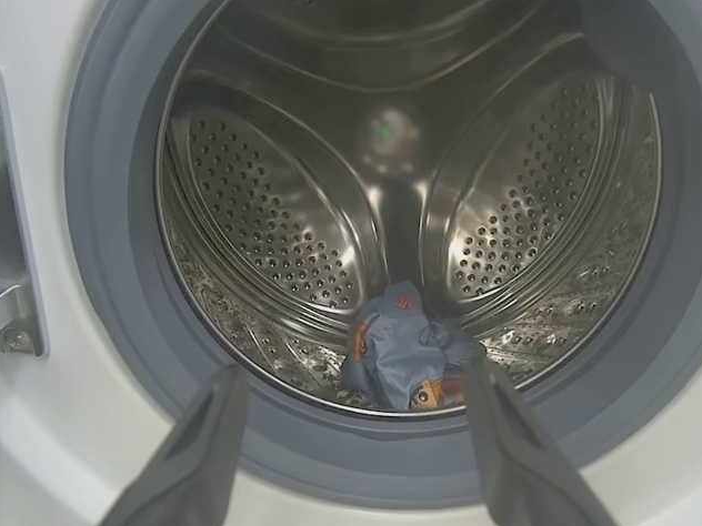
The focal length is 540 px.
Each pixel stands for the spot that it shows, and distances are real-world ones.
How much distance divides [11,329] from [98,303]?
5.1 centimetres

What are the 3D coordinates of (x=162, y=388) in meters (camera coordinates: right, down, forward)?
(-0.103, 0.070, 0.298)

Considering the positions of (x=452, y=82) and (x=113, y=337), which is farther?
(x=452, y=82)

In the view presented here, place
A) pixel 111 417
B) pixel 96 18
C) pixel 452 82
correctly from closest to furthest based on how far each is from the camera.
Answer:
1. pixel 96 18
2. pixel 111 417
3. pixel 452 82

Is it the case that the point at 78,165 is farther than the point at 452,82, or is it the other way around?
the point at 452,82

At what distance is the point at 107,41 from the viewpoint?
0.229 m

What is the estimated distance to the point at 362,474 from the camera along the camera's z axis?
1.052 ft

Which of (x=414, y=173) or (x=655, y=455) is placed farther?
(x=414, y=173)

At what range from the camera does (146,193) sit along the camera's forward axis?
0.283 meters

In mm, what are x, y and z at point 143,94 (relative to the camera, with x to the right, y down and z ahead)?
(-88, -71, 243)

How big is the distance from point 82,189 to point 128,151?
27 millimetres

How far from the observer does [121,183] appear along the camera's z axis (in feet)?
0.830

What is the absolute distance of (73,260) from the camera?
0.269 m

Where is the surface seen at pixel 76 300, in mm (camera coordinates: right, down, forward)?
(-139, 19, 279)

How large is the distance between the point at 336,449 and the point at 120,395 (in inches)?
5.14

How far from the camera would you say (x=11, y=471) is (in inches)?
12.32

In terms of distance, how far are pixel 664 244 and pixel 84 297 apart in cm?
31.1

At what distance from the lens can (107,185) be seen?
25.2 cm

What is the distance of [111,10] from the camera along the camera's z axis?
22.5 centimetres

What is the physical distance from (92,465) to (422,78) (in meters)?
0.463

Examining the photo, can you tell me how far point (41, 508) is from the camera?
32.6cm

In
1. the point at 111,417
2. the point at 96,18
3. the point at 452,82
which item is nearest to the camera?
the point at 96,18

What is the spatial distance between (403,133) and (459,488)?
396 millimetres
